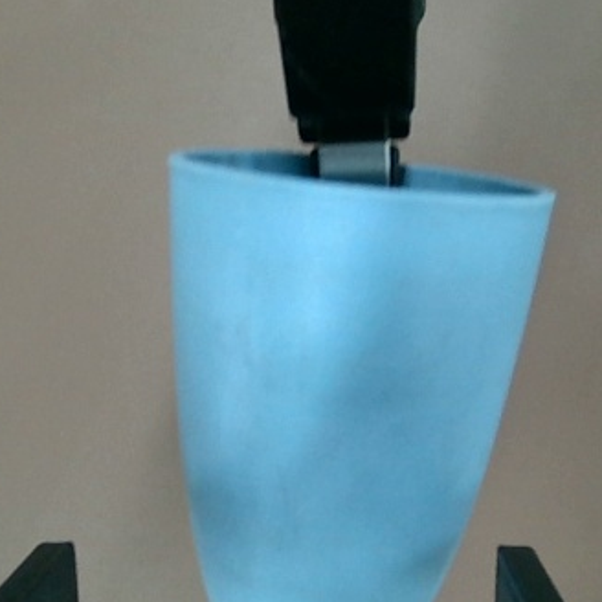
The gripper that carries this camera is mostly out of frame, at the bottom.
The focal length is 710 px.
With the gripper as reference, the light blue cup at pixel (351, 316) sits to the right.
